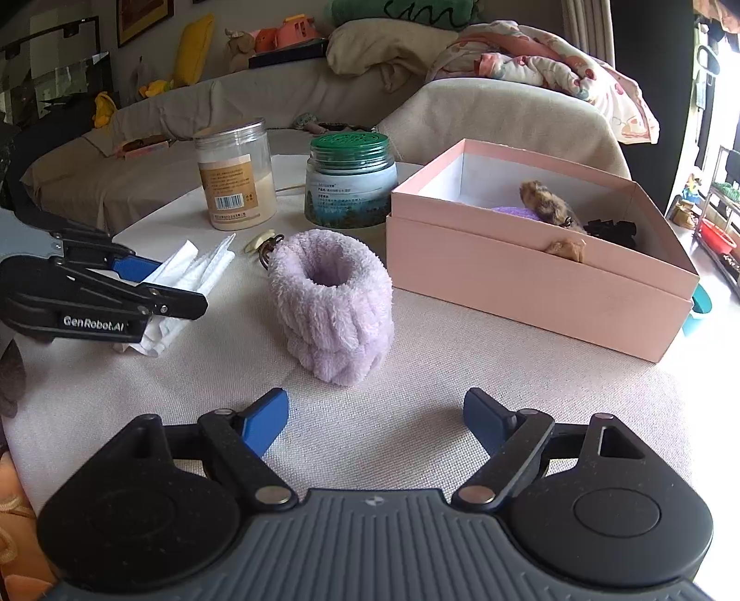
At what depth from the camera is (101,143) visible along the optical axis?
139.1 cm

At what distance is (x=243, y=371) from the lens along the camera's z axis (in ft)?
0.589

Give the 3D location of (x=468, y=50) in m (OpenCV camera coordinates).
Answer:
(0.190, -0.534, 0.534)

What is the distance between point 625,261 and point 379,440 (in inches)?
6.24

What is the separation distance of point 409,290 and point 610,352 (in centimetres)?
14.1

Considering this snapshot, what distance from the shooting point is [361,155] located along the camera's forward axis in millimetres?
242

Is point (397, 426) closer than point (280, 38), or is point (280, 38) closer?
point (397, 426)

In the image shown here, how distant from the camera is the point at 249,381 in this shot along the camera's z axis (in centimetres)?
17.4

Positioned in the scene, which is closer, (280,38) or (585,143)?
(585,143)

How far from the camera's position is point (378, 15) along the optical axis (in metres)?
0.759

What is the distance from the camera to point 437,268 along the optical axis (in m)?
0.209

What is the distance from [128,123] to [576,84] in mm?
2131

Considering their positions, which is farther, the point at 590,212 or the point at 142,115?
the point at 142,115

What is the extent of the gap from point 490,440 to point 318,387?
0.096m

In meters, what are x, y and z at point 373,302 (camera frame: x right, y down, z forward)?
(-0.001, -0.005, 0.149)

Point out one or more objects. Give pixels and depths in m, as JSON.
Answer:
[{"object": "open pink cardboard box", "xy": [532, 287], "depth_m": 0.186}, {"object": "fluffy lilac braided wristband", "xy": [331, 305], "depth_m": 0.144}, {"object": "floral blanket", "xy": [555, 65], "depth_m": 0.394}, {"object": "tissue", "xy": [194, 273], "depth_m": 0.220}]

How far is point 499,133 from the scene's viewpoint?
371mm

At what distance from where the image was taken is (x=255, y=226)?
319 mm
